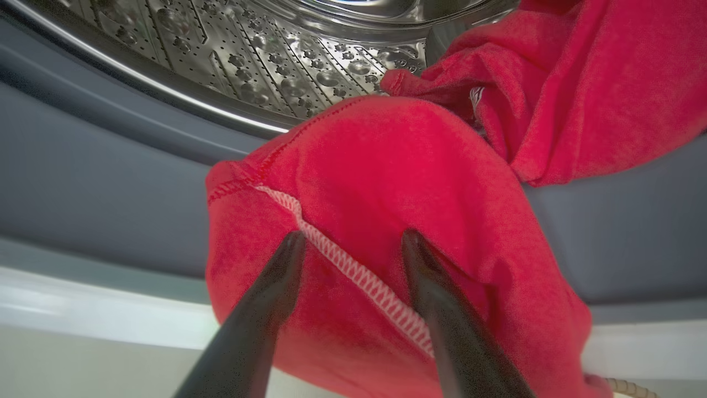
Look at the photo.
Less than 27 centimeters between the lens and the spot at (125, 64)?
Yes.

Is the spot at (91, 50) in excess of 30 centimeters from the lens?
No.

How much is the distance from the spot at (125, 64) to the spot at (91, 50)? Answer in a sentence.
Measured in 3D, the distance from the spot at (125, 64) to the spot at (91, 50) is 1.4 centimeters.

